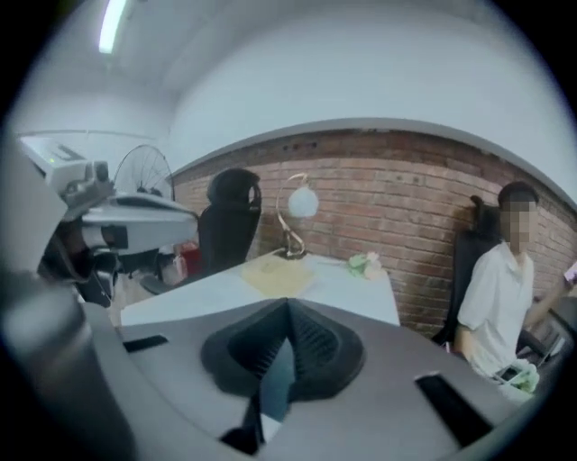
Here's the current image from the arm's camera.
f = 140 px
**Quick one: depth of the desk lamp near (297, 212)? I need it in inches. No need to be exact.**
22

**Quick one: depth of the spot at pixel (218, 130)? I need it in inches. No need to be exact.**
35

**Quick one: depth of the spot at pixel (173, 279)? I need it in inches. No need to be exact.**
63

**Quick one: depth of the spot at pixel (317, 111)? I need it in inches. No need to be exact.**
21

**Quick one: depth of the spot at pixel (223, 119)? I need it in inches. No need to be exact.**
34

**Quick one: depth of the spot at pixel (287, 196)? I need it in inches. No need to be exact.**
33

